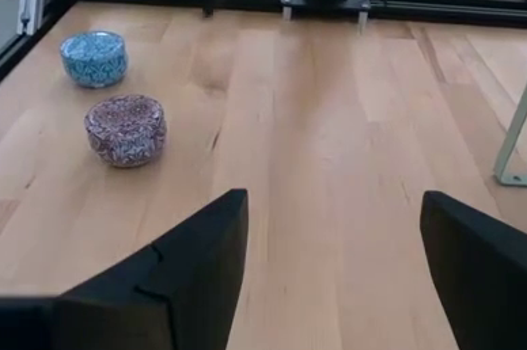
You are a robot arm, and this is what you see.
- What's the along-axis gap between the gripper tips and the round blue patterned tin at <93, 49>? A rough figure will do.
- roughly 35 centimeters
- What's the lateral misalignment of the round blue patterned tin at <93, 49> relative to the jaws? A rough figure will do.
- left by 22 centimeters
